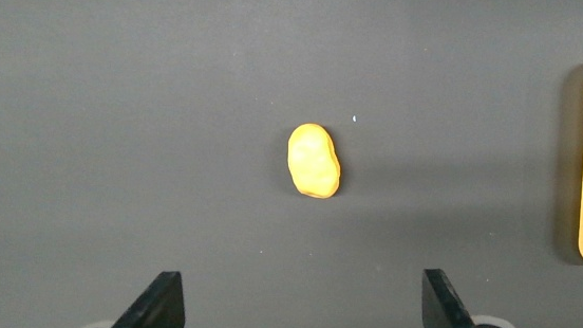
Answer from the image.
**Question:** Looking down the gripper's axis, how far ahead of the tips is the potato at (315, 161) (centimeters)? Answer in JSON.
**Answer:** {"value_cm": 32}

